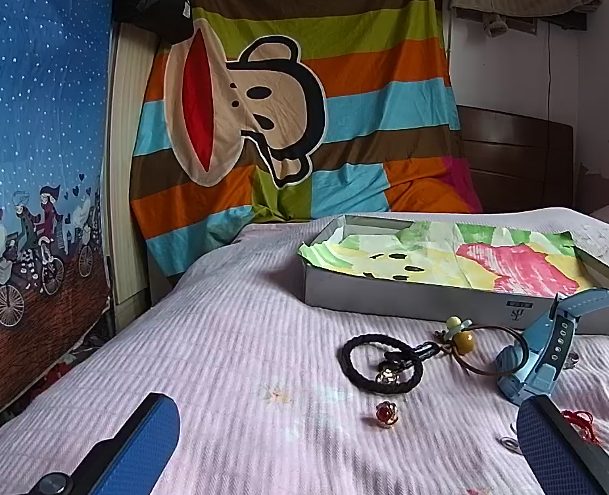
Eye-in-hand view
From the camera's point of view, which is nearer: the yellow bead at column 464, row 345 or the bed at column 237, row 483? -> The bed
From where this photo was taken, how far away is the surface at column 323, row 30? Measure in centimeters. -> 160.3 centimeters
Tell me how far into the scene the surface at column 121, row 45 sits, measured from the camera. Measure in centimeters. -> 117.6 centimeters
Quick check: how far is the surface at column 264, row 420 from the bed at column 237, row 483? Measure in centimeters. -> 4.3 centimeters
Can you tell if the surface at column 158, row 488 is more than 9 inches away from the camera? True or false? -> False
